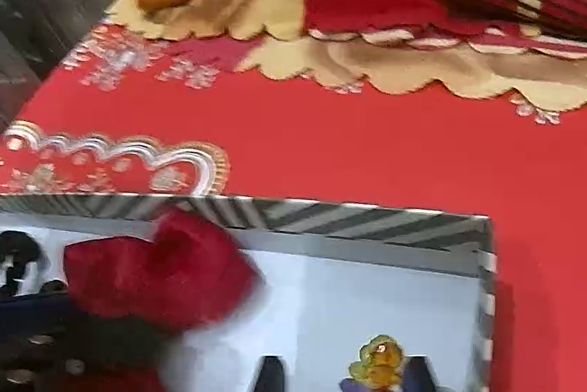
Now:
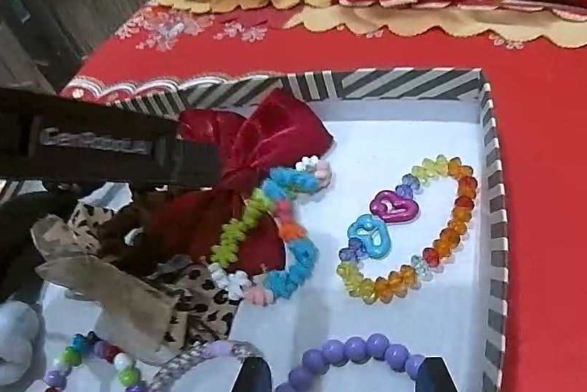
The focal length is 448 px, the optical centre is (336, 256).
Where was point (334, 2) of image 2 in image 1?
[303, 34]
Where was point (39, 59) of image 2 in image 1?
[31, 55]
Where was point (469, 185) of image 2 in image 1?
out of view
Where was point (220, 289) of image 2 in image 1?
out of view
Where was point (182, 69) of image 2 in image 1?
[117, 124]
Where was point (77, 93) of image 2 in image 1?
[15, 143]
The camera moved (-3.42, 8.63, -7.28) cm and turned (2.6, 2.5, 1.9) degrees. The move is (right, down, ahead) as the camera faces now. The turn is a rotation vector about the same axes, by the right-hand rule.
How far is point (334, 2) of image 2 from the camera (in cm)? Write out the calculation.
Match in image 1: (303, 34)
Lens distortion: too large to triangulate
Estimated depth ≈ 33.5 cm
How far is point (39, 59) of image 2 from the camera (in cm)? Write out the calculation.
Match in image 1: (31, 55)
Lens distortion: too large to triangulate
Estimated depth ≈ 91.4 cm
